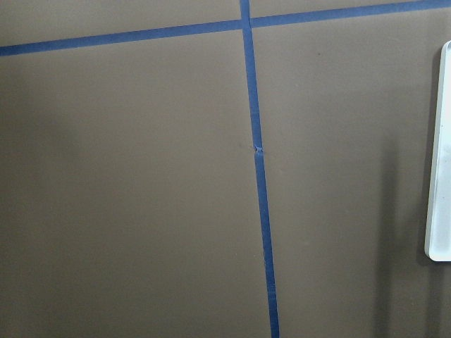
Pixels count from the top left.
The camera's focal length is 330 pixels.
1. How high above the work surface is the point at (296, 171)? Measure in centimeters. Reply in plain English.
It's 0.0 centimetres up.
